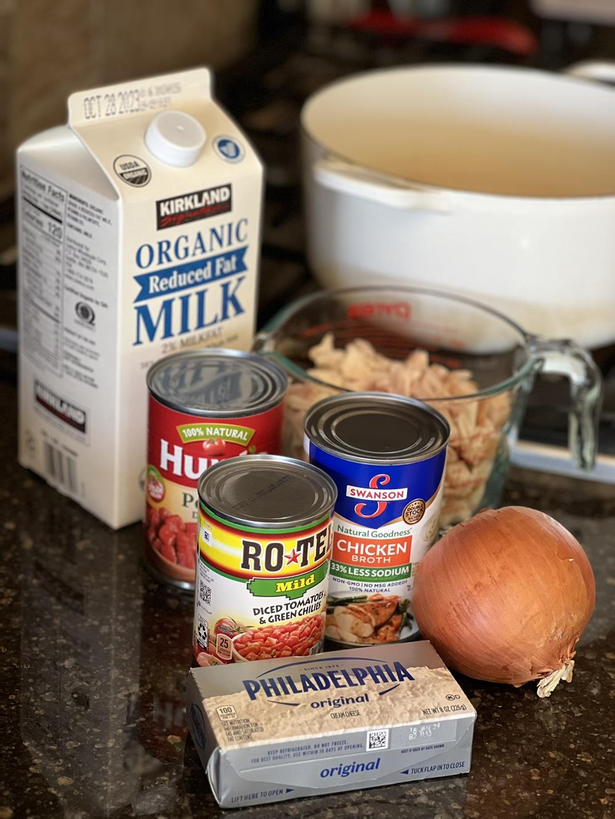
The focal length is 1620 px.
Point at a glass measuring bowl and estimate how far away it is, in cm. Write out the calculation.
Location: (452, 351)
Edge pixels: (270, 321), (595, 427)
Apparent size = √((595 − 270)² + (427 − 321)²) = 342 px
Actual size ≈ 20.1 cm
Depth = focal length × actual size ÷ apparent size = 1620 × 20.1 ÷ 342 = 95.2 cm
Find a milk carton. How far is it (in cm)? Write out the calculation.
Location: (125, 272)
Edge pixels: (73, 494), (174, 75)
Apparent size = √((174 − 73)² + (494 − 75)²) = 431 px
Actual size ≈ 23.5 cm
Depth = focal length × actual size ÷ apparent size = 1620 × 23.5 ÷ 431 = 88.3 cm
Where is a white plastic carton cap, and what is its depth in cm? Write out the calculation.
Location: (174, 138)
Edge pixels: (149, 123), (200, 152)
Apparent size = √((200 − 149)² + (152 − 123)²) = 59 px
Actual size ≈ 3.1 cm
Depth = focal length × actual size ÷ apparent size = 1620 × 3.1 ÷ 59 = 85.1 cm
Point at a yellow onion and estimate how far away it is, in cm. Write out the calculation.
Location: (507, 598)
Edge pixels: (452, 529), (569, 681)
Apparent size = √((569 − 452)² + (681 − 529)²) = 192 px
Actual size ≈ 9.3 cm
Depth = focal length × actual size ÷ apparent size = 1620 × 9.3 ÷ 192 = 78.5 cm
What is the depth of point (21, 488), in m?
0.95
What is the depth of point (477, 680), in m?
0.82
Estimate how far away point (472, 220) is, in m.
0.95
